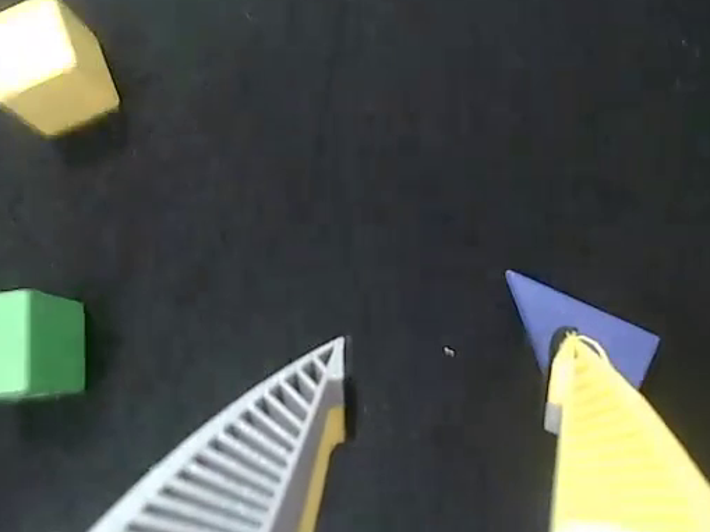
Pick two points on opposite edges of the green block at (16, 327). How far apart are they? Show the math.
True size ~ 3.1 cm
Endpoints: (15, 290), (20, 398)
Apparent size = sqrt((20 - 15)**2 + (398 - 290)**2) = 108 px
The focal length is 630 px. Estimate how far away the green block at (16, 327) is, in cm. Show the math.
Depth = focal length * true size / apparent size = 630 * 3.1 / 108 = 18.1 cm
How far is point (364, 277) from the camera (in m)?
0.204
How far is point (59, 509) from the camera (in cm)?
19.9
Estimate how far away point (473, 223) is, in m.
0.204
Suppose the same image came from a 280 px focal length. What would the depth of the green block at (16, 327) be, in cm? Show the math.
Depth = focal length * true size / apparent size = 280 * 3.1 / 108 = 8.0 cm
